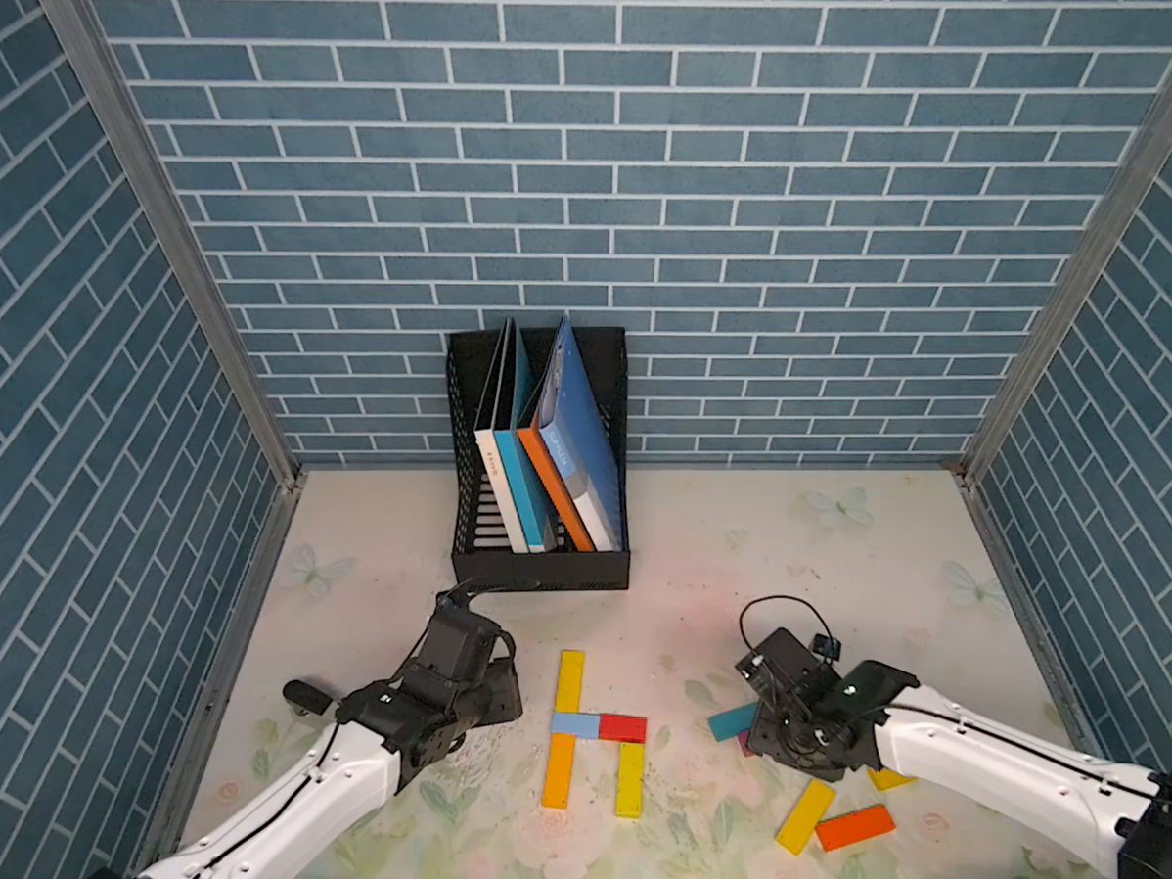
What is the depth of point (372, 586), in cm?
108.7
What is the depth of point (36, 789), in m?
0.72
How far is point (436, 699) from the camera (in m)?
0.64
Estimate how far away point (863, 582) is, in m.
1.11
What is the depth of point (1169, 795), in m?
0.46
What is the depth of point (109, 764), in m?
0.82
